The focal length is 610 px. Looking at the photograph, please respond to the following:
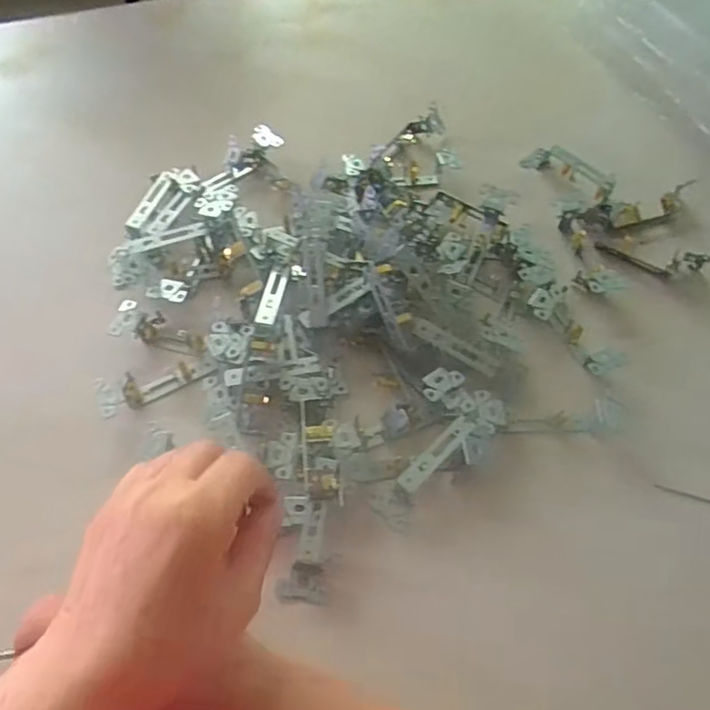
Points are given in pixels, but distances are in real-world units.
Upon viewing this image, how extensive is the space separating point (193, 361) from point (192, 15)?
0.448 m

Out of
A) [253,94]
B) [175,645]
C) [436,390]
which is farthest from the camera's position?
[253,94]

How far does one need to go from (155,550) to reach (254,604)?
2.41 inches

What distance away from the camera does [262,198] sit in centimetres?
54.8

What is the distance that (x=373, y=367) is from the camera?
0.464 meters

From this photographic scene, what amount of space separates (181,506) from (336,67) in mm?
558

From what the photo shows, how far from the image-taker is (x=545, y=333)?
0.486m

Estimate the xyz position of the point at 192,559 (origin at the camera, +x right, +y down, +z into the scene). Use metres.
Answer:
(-0.069, 0.088, 0.260)

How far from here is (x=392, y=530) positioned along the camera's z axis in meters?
0.411

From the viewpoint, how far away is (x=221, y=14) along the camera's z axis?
27.08 inches

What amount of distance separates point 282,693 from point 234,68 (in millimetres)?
598

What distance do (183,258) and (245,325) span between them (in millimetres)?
98

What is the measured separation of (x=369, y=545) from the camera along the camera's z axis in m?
0.403

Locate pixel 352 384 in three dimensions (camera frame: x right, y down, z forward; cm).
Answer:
(-0.2, 2.2, 46.2)

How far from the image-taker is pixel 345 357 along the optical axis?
1.536ft

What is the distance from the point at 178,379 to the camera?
0.462 m

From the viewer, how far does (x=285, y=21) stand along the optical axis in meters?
0.697

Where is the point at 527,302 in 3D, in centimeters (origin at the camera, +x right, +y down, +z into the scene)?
(13.6, -4.1, 48.0)

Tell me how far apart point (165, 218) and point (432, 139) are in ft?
0.874

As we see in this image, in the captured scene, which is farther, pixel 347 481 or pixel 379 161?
pixel 379 161

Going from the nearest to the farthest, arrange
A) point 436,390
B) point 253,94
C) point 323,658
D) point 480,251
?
point 323,658 < point 436,390 < point 480,251 < point 253,94

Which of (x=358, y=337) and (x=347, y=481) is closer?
(x=347, y=481)
